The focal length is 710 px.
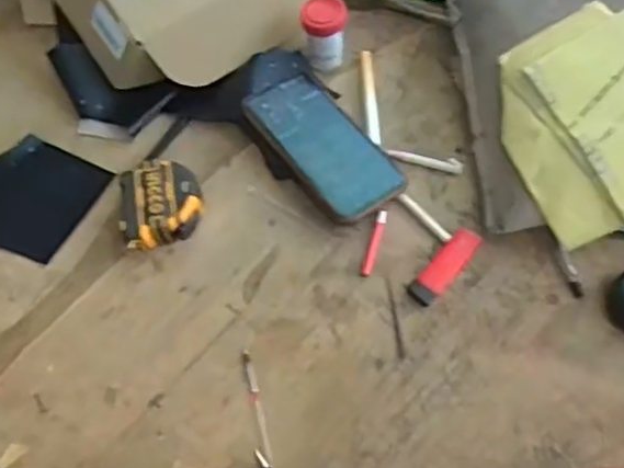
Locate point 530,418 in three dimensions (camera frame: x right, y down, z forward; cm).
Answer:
(17.1, 14.5, 55.6)

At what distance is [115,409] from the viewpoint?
1.898 feet

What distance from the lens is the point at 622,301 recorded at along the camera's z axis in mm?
596

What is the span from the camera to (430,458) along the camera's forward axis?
1.789ft

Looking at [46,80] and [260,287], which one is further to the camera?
[46,80]

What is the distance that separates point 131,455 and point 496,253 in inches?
13.62

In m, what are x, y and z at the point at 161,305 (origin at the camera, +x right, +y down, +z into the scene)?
(-0.129, 0.061, 0.620)

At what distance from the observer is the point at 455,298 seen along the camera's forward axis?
603 millimetres

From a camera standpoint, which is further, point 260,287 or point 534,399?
point 260,287

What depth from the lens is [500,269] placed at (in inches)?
24.31

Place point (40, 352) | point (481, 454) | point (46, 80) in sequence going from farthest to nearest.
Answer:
1. point (46, 80)
2. point (40, 352)
3. point (481, 454)

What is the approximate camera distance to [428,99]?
0.71 m

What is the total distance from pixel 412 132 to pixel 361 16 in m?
0.16

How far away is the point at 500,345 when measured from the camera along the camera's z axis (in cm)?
58.3

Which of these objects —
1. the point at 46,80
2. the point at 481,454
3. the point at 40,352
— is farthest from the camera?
the point at 46,80

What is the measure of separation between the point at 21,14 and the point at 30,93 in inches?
4.33

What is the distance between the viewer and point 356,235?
0.64m

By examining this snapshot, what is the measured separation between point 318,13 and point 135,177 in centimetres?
23.5

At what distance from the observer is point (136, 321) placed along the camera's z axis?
0.62 meters

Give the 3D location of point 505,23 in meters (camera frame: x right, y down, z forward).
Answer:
(0.180, -0.197, 0.657)

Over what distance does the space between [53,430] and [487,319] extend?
36.2 cm

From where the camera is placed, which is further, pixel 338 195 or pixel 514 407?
pixel 338 195

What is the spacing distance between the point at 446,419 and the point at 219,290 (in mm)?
219
